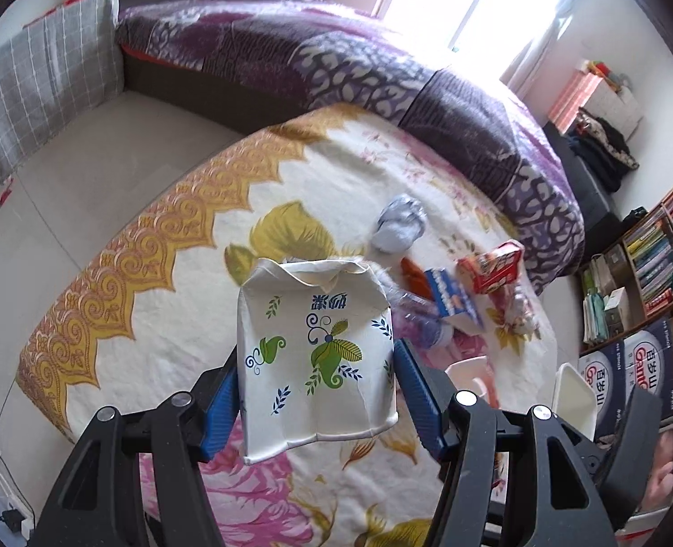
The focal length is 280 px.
Prompt: Next, the distance between the spot at (469, 381) and the spot at (363, 434). (in millimeters) Just the number.
Response: 105

Prompt: Is the spot at (249, 306) less than 72 millimetres from the camera?
Response: no

Prompt: Which has more distance from the camera: the spot at (363, 434) or the spot at (357, 46)?
Response: spot at (357, 46)

Prompt: Please tell me the depth of the spot at (226, 186) as seen from the camera. (in millimeters) Just the number.
Response: 298

Prompt: Tell me how far into the scene the spot at (145, 174) sits, measured from the camera. (in millimeters) Just the number.
Response: 569

Prompt: Is the spot at (469, 381) or is the spot at (388, 461) the farther one from the camera?
Response: spot at (388, 461)

Prompt: Can you estimate how far the spot at (145, 174) is from the spot at (249, 306) (millimeters)? Just the number.
Response: 714

